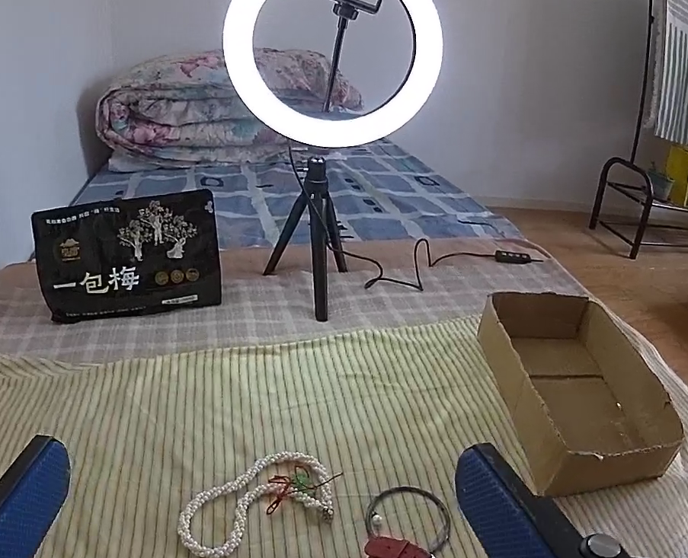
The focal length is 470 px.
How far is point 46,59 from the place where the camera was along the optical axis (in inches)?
31.20

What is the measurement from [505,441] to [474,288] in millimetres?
316

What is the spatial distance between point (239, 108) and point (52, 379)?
0.983 meters

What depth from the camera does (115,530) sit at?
11.60 inches

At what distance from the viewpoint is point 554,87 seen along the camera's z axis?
1.934 m

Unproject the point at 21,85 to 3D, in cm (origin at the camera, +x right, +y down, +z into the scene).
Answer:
(-57.8, -38.1, 67.2)

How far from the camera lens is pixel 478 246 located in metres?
0.854

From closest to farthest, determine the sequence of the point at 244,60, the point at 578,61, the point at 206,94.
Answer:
1. the point at 244,60
2. the point at 206,94
3. the point at 578,61

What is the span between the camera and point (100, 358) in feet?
1.547

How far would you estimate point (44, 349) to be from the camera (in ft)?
1.558

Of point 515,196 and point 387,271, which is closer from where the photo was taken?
point 387,271

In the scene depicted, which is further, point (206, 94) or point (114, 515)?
point (206, 94)

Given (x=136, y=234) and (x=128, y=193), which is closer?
(x=136, y=234)

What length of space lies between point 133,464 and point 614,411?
51.4 cm

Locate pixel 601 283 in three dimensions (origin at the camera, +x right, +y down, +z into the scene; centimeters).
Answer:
(96.0, 0.1, 155.3)

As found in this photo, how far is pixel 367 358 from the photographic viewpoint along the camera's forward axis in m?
0.527

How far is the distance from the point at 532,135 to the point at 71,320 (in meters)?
2.087

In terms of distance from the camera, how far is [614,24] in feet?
5.984

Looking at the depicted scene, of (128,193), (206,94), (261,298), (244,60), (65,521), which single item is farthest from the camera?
(206,94)

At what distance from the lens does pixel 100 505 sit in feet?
1.015

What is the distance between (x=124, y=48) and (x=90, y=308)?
1357mm

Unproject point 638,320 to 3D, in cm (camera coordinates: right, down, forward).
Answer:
(99.9, 11.7, 135.0)

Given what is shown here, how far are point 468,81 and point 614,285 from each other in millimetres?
1007
